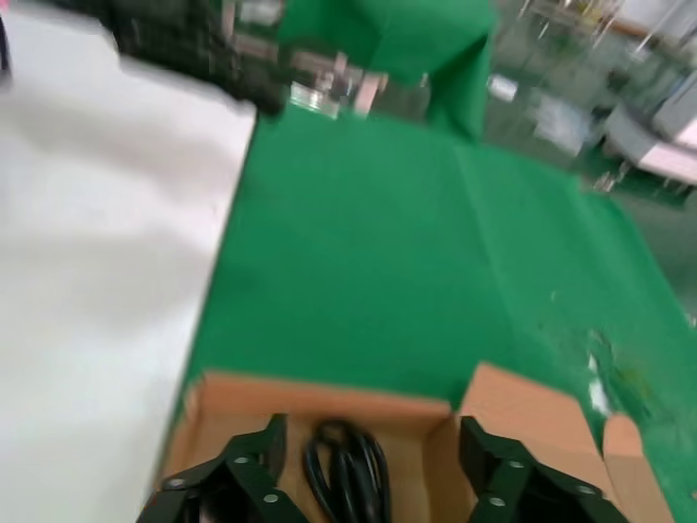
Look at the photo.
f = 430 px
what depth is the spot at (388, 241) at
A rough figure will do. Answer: About 47 cm.
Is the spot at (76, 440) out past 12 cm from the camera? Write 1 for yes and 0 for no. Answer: 1
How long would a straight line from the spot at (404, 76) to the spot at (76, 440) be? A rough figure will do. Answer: About 121 cm.
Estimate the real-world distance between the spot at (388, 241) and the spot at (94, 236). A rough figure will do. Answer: About 28 cm.
